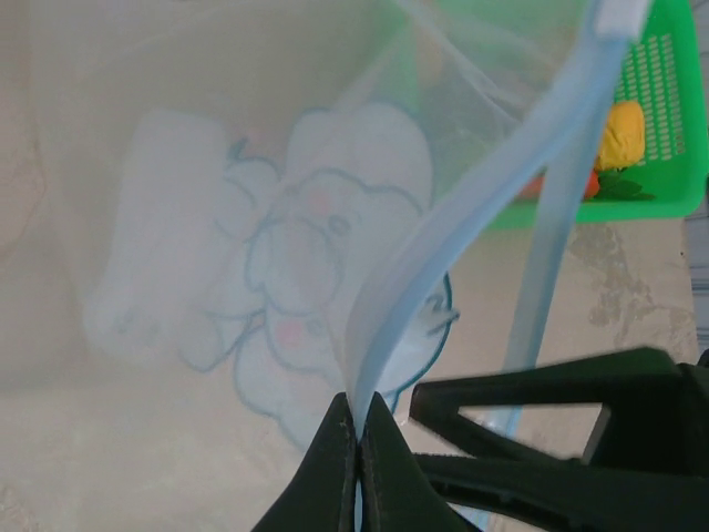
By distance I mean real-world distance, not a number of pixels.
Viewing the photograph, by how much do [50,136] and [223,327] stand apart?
0.173 metres

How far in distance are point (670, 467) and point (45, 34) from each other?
0.403 metres

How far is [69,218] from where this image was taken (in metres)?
0.283

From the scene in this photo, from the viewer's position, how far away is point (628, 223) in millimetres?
540

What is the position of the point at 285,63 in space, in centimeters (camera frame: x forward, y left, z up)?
(35.6, 5.4, 16.5)

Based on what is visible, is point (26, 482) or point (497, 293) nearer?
point (26, 482)

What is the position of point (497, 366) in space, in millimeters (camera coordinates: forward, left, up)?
(433, -149, -104)

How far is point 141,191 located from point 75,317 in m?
0.096

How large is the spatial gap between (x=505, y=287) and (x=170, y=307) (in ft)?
1.047

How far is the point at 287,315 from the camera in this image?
343mm

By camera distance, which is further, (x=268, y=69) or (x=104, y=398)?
(x=268, y=69)

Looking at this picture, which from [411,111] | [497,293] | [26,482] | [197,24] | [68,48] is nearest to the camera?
[26,482]

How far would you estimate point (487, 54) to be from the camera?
384 mm

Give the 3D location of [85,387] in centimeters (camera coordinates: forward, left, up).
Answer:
(28.1, 17.4, -8.1)

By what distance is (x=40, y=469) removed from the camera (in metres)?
0.268

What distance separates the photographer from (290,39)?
0.358 meters

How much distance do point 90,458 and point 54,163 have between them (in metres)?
0.195

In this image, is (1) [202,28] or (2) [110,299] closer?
(2) [110,299]

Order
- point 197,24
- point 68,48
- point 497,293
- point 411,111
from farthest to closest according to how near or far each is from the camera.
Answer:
point 497,293 → point 411,111 → point 197,24 → point 68,48

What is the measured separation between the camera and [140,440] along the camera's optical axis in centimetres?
29.3

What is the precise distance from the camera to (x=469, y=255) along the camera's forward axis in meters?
0.425

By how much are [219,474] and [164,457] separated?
0.042m

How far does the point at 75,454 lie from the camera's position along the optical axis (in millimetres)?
276
